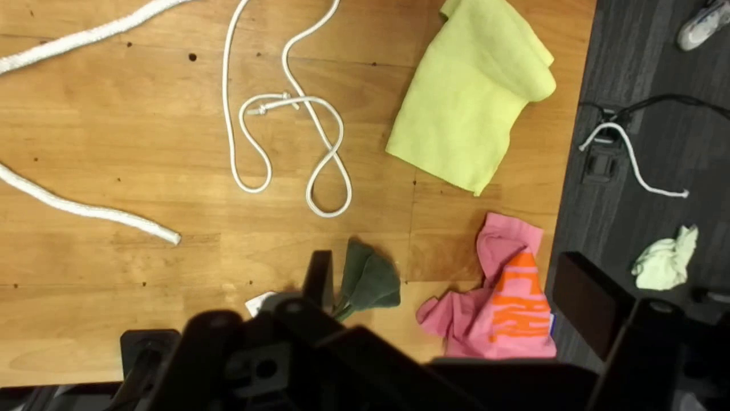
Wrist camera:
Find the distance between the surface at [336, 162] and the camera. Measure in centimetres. 55.9
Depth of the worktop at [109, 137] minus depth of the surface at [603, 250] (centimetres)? -131.3
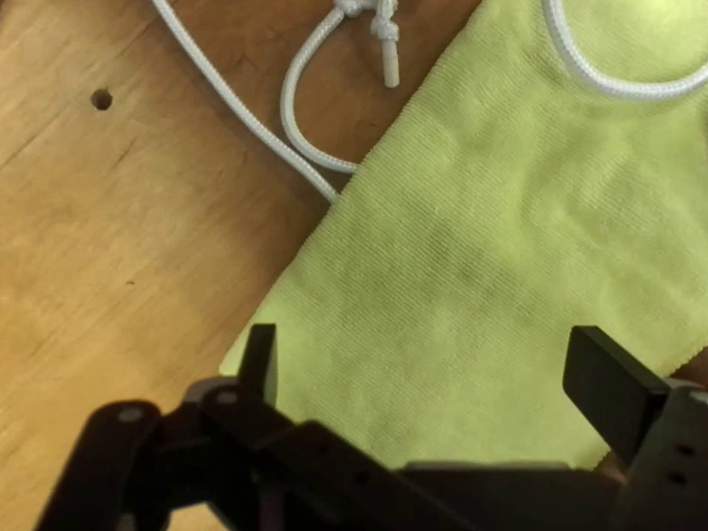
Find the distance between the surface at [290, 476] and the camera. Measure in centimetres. 8.6
